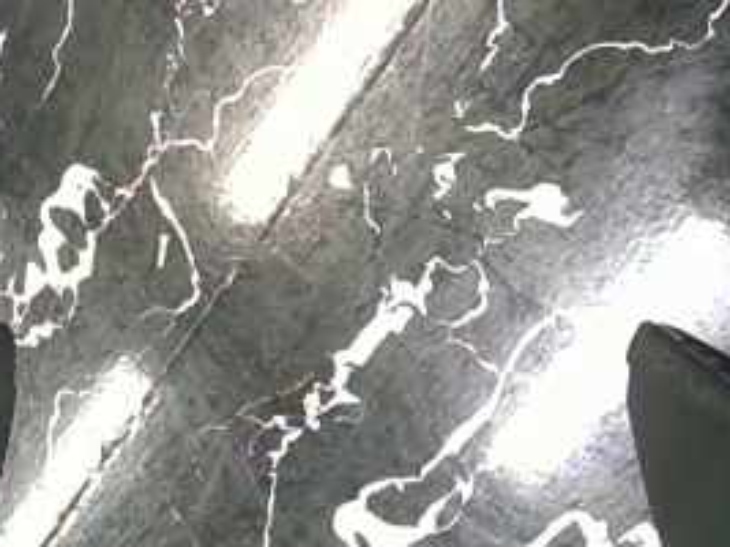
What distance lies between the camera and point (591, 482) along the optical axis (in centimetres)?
27.6

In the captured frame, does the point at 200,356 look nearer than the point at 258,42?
No

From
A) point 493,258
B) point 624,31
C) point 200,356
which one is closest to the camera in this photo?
point 624,31

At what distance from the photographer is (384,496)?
305mm

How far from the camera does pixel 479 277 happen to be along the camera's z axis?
275 mm

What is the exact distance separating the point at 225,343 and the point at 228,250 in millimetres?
29

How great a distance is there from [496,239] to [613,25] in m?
0.060

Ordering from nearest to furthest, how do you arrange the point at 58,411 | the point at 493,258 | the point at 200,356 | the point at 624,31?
the point at 624,31 < the point at 493,258 < the point at 200,356 < the point at 58,411

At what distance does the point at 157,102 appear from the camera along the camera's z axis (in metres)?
0.305

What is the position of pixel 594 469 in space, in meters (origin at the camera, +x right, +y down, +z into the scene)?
(0.058, 0.049, 0.275)

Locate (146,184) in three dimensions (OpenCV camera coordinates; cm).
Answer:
(-6.5, -2.6, 31.4)

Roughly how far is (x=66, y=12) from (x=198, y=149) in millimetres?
59

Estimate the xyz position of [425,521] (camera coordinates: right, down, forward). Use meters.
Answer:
(0.016, 0.068, 0.301)

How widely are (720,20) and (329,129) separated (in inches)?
4.00

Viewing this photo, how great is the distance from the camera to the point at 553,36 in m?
0.251

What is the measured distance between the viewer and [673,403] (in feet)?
0.434

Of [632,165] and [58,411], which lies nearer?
[632,165]

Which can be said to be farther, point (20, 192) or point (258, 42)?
point (20, 192)

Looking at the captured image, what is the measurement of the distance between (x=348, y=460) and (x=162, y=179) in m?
0.097

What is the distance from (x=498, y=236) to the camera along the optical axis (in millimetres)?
270

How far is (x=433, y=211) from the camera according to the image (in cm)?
27.6

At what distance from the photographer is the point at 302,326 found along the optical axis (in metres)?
0.302
